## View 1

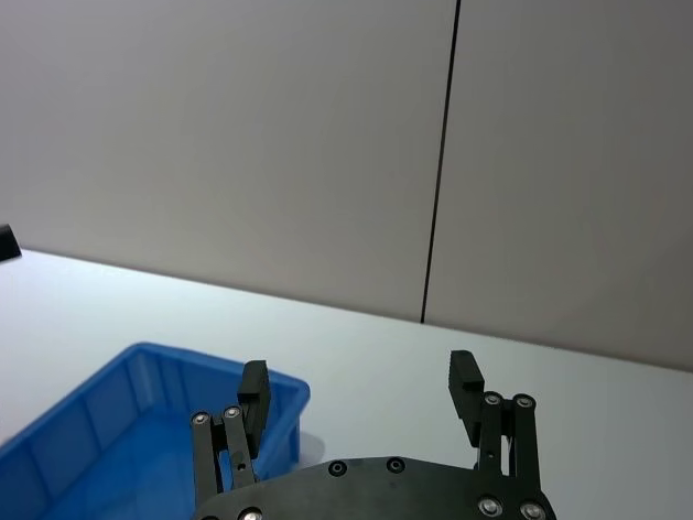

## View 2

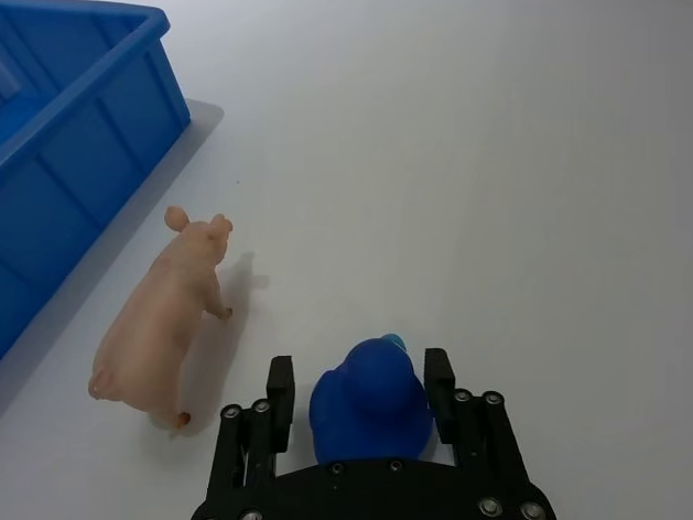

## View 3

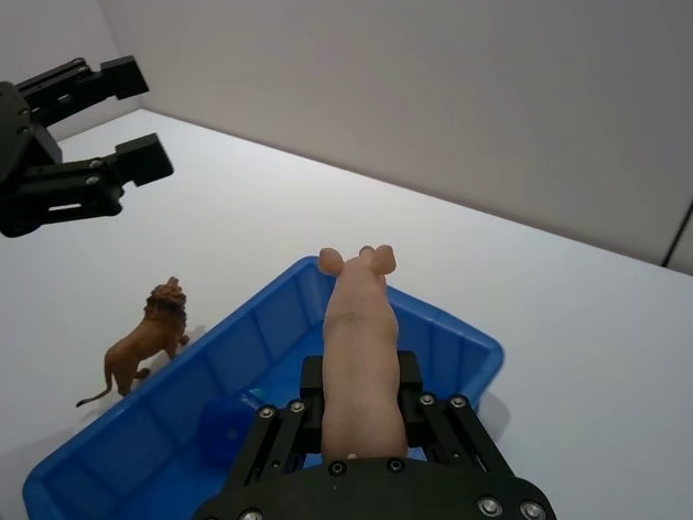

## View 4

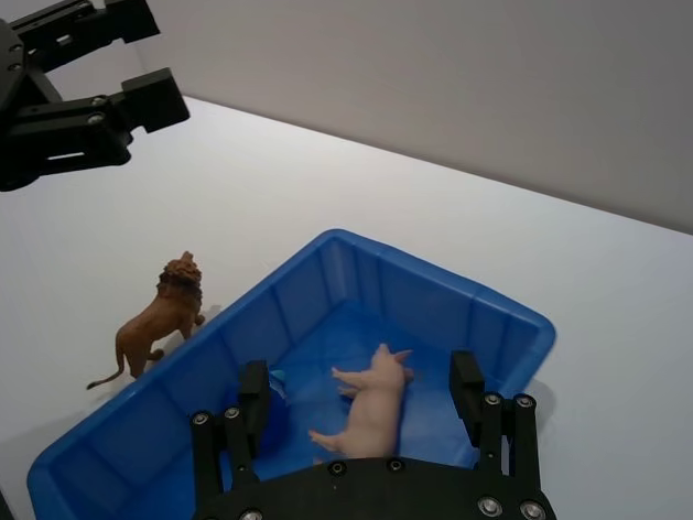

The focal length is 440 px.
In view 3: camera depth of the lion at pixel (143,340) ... 13.8 inches
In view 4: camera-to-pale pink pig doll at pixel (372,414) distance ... 10.4 inches
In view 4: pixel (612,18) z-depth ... 13.5 inches
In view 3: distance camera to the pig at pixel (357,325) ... 6.3 inches
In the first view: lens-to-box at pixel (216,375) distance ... 14.8 inches
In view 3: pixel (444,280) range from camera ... 16.9 inches
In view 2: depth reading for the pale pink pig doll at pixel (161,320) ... 6.4 inches
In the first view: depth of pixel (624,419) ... 16.7 inches
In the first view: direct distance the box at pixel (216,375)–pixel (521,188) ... 14.3 inches
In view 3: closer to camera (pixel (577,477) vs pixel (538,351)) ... pixel (577,477)
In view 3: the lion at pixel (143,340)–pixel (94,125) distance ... 26.8 inches
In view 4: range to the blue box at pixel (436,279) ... 11.2 inches
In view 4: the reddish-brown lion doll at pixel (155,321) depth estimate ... 12.9 inches
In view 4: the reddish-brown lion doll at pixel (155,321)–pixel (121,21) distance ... 8.1 inches
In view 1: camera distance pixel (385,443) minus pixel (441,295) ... -6.3 inches
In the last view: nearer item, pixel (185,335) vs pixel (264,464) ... pixel (264,464)
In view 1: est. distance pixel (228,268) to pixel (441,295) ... 12.1 inches
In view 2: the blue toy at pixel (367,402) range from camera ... 6.0 inches
